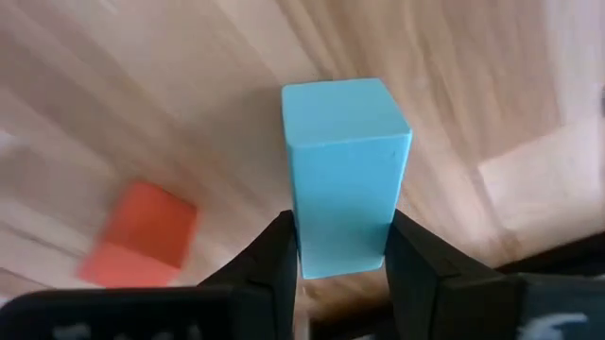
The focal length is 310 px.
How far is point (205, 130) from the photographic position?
111 millimetres

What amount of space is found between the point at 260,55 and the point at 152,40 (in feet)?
0.104

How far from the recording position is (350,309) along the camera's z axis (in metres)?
0.206

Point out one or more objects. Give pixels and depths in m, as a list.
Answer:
- red-orange cube (142, 235): 0.110 m
- cyan block (344, 170): 0.077 m

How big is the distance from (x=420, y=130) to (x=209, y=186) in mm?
88

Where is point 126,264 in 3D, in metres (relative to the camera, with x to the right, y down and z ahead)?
(-0.066, 0.034, 0.110)

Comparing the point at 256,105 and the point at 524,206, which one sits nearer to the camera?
the point at 256,105

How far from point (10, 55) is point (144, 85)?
3.7cm

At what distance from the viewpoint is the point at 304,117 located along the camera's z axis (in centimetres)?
7.9

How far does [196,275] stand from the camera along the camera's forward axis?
0.174 metres

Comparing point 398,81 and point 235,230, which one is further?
point 235,230

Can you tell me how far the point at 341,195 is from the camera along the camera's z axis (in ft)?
0.271

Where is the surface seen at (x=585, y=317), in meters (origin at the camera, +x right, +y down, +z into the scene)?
(0.034, 0.018, 0.037)

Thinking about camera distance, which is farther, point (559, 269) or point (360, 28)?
point (559, 269)

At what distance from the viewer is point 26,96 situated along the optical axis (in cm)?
9.9

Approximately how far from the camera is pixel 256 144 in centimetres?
11.6

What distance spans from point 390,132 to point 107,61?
87 millimetres

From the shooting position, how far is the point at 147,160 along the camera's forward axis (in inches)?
4.67
